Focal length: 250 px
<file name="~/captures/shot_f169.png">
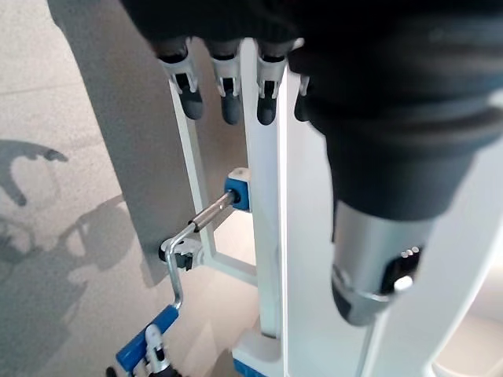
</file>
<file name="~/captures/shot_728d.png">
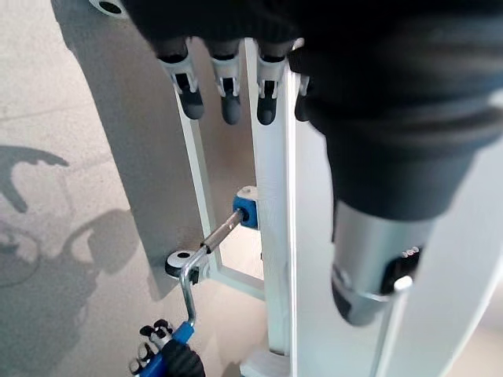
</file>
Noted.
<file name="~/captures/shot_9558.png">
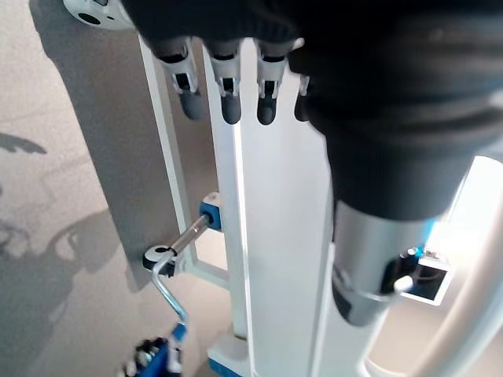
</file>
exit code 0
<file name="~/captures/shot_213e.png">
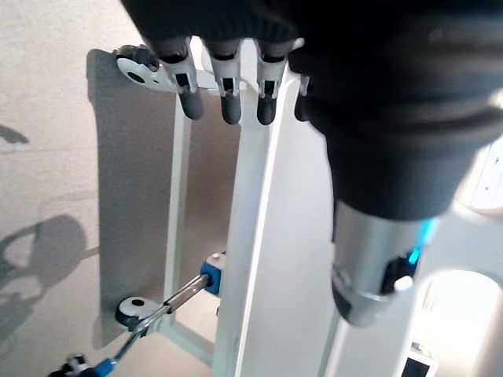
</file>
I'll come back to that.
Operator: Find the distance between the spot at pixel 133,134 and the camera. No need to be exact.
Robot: 641 mm
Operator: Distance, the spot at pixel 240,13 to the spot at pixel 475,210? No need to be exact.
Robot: 245 mm
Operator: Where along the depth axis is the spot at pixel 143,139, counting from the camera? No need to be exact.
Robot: 666 mm
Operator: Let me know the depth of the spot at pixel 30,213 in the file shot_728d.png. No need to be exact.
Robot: 467 mm
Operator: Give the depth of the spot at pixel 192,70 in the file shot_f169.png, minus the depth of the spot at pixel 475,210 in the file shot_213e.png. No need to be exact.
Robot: -73 mm
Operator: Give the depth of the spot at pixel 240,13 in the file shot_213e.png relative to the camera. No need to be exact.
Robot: 64 mm
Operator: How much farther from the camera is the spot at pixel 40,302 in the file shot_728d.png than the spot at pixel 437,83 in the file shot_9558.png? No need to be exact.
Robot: 461 mm
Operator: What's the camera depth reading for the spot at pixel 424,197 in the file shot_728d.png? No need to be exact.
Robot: 59 mm
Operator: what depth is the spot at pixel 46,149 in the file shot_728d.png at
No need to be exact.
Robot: 464 mm
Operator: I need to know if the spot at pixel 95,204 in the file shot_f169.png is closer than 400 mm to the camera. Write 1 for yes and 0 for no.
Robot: 0
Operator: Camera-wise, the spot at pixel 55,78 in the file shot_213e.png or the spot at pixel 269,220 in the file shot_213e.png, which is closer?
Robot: the spot at pixel 269,220 in the file shot_213e.png
